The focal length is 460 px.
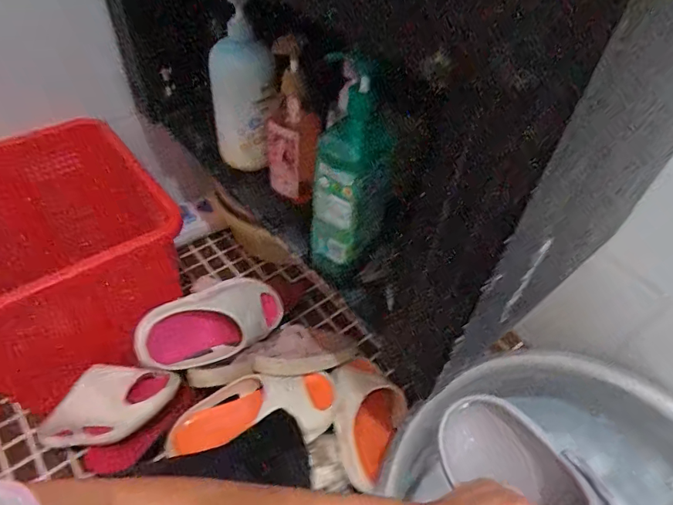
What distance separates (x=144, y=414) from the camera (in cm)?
69.4

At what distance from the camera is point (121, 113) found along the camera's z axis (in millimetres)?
798

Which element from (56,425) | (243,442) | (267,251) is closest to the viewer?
(243,442)

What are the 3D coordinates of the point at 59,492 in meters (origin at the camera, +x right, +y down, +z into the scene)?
(-0.169, 0.146, 0.279)

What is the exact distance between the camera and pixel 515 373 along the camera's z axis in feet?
2.66

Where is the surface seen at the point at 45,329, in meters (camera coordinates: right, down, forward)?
(-0.467, 0.123, 0.733)

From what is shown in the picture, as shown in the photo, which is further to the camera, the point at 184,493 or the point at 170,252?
the point at 170,252

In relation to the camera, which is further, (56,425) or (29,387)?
(29,387)

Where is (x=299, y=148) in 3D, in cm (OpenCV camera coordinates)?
(-5.5, -15.2, 67.0)

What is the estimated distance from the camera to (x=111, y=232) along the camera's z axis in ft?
2.17

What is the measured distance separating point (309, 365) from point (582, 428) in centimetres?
50.7

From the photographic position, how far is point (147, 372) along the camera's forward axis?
2.391ft

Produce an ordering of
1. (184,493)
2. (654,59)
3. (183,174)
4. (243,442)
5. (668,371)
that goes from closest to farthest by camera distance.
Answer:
(184,493) < (243,442) < (654,59) < (668,371) < (183,174)

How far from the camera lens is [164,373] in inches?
28.75

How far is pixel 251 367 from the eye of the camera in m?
0.76

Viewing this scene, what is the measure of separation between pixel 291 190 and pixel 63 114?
17.37 inches

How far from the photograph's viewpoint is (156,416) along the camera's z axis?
0.71 meters

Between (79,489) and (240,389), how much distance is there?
47.6 cm

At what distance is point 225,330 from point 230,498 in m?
0.51

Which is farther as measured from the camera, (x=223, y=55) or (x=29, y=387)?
(x=29, y=387)

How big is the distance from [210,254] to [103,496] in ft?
2.80

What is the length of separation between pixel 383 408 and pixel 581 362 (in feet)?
1.20

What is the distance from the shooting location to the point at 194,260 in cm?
110.9
